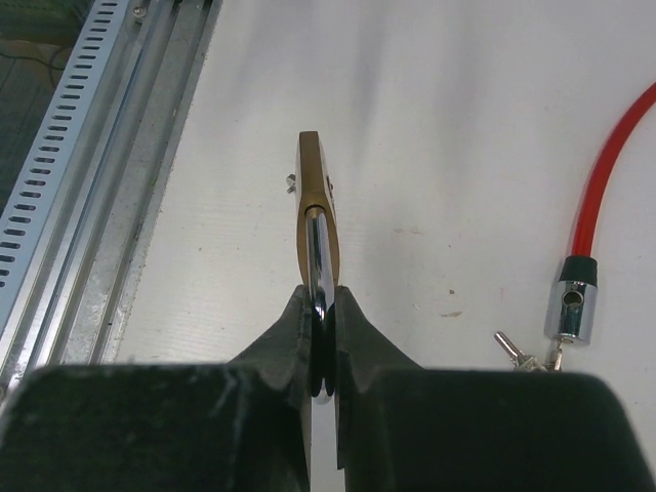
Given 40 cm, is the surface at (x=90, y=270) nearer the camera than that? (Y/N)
Y
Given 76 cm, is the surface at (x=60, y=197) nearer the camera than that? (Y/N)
Y
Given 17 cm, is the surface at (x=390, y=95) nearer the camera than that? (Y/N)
N
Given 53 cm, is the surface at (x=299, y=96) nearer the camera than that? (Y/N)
Y
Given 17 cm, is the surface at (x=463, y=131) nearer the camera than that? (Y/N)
N
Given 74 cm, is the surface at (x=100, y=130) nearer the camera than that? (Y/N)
Y
